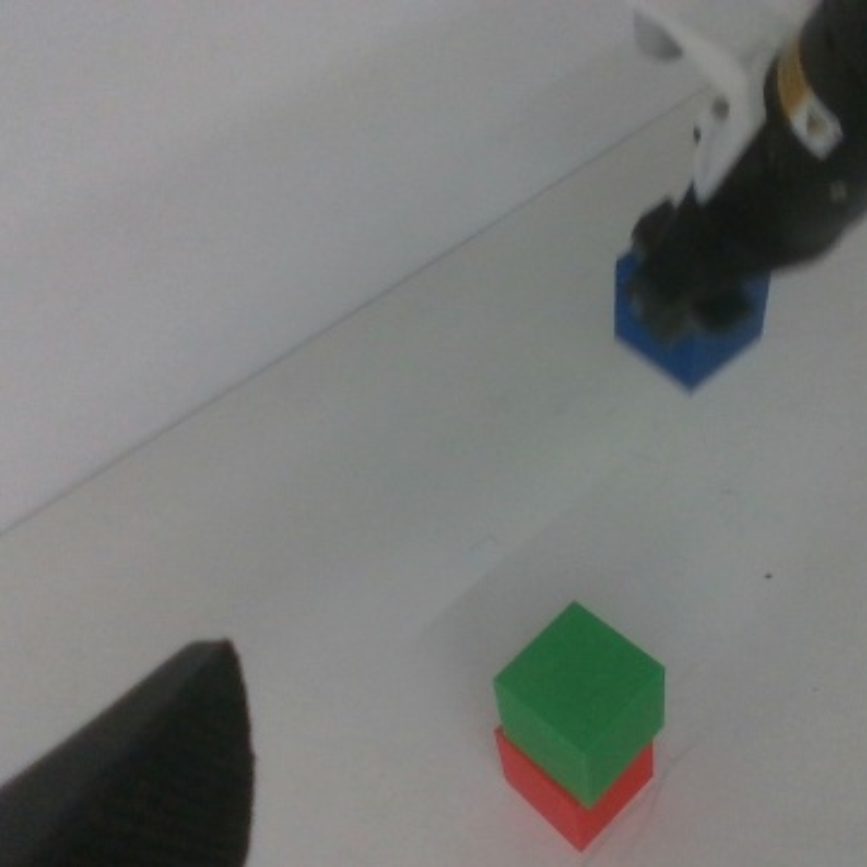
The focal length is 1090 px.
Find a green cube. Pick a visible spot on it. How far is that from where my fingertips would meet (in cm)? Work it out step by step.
Where the fingertips would meet: pixel (600, 701), depth ≈ 11.9 cm
Green cube: pixel (584, 685), depth ≈ 42.4 cm
Ahead = object depth − fingertip depth = 42.4 − 11.9 = 30.5 cm
Right of the fingertips ≈ 0.3 cm
Down from the fingertips ≈ 6.7 cm
Distance = √(ahead² + right² + down²) = √(30.5² + 0.3² + 6.7²) = 31.2 cm
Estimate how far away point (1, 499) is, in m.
0.622
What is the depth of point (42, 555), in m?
0.656
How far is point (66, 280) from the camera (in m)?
0.584
